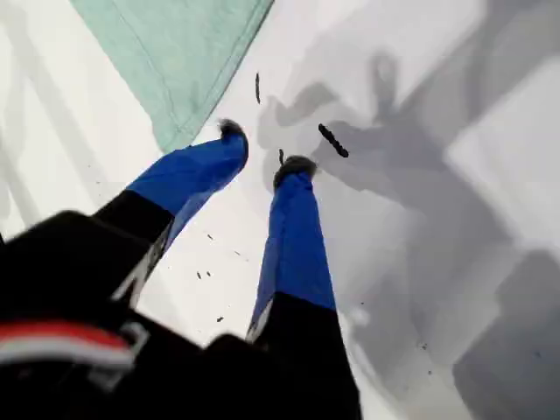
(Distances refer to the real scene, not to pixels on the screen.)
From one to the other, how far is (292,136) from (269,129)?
0.041ft

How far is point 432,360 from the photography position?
155 millimetres

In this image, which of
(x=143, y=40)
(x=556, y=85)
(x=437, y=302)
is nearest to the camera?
(x=556, y=85)

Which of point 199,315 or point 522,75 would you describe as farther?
point 199,315

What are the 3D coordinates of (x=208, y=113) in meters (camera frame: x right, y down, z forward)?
(-0.031, -0.044, 0.195)

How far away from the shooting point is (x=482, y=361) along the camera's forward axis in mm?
142

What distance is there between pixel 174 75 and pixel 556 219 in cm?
16.5

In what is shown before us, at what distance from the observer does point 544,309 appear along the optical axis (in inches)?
4.90

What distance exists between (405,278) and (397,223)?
21mm

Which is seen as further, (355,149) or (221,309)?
(221,309)

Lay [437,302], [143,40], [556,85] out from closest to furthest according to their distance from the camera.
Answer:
[556,85] < [437,302] < [143,40]

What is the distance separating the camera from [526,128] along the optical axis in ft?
0.375

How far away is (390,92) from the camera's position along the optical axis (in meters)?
0.136

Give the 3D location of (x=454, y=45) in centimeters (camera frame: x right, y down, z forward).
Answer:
(4.9, -4.5, 12.0)

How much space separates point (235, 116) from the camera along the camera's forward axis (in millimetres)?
185

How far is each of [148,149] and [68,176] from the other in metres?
0.130

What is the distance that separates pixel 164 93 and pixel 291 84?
8.2cm

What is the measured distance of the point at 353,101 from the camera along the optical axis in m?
0.146

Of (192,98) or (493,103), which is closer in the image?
(493,103)

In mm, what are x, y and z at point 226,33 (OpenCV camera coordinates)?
(-20, -71, 173)

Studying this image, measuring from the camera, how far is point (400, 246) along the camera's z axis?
5.92 inches

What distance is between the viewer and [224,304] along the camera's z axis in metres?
0.237

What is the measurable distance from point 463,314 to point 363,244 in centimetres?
4.0
